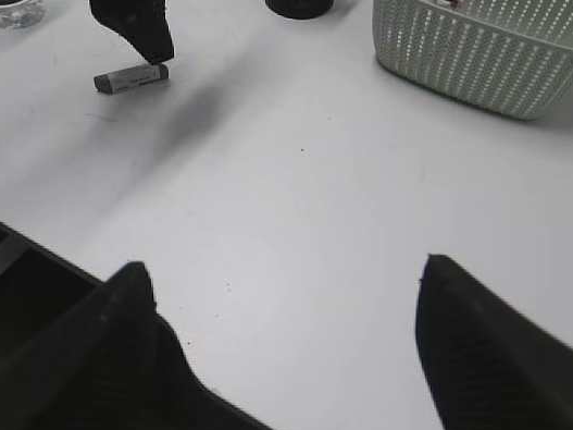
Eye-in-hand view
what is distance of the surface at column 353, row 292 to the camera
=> Approx. 37.0 centimetres
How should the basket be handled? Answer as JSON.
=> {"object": "basket", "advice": "Grip it firmly by the rim and keep it level so nothing spills out."}
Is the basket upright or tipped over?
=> The basket is standing upright.
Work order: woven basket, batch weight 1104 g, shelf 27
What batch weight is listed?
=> 1104 g
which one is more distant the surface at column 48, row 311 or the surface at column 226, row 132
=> The surface at column 48, row 311
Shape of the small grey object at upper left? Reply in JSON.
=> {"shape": "narrow bar"}
